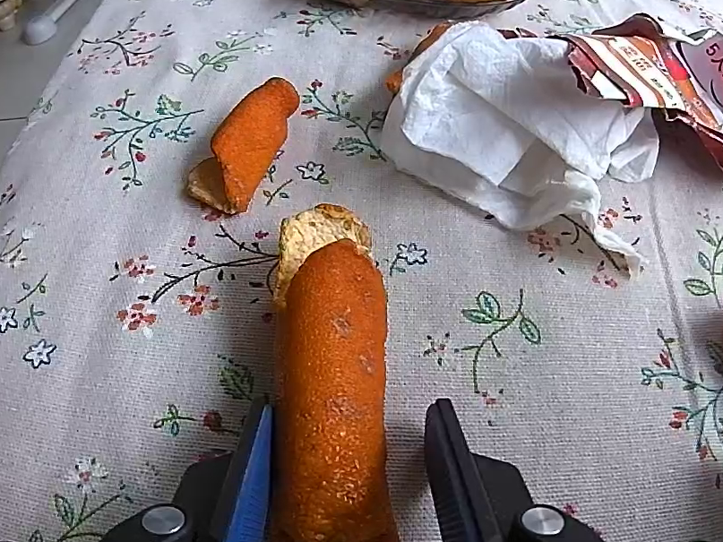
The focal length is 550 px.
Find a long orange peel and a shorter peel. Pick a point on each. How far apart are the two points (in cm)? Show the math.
Long orange peel: at (332, 412), depth ≈ 11.1 cm
Shorter peel: at (247, 143), depth ≈ 16.6 cm
Gap across the image ≈ 7.4 cm
Depth gap = 16.6 − 11.1 = 5.5 cm
Total distance = √(gap across the image² + depth gap²) = √(7.4² + 5.5²) = 9.2 cm
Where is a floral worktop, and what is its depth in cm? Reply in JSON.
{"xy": [81, 251], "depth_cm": 15.9}
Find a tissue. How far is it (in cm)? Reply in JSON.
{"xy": [520, 125], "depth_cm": 15.7}
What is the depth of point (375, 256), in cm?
15.9
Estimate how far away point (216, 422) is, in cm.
12.8
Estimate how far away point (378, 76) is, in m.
0.21
